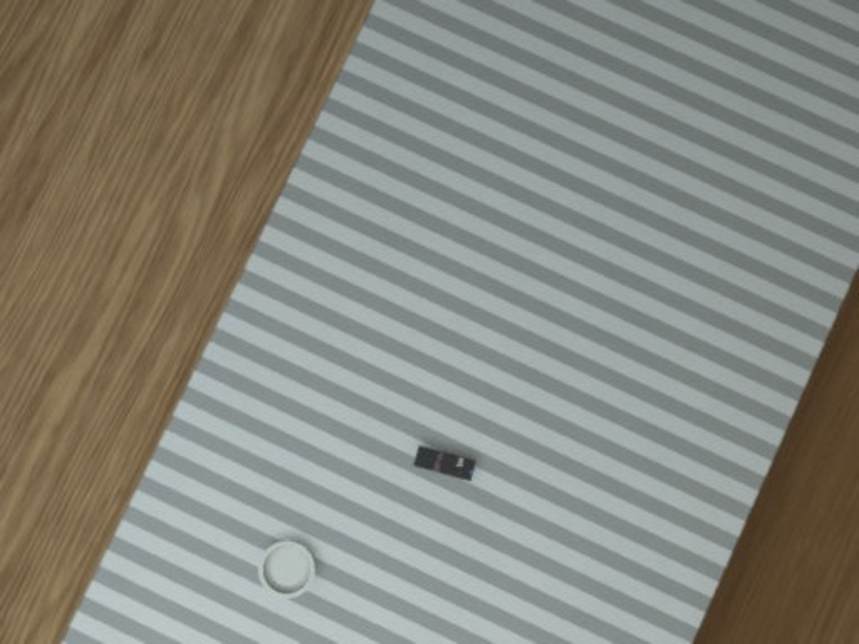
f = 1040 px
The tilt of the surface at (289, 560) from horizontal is 1 degree.
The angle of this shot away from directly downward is 5 degrees.
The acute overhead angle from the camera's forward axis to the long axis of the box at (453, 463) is 74 degrees.
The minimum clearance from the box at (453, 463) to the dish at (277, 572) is 5 inches.
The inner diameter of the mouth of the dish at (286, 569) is 2 inches.
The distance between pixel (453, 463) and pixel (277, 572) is 8 inches.
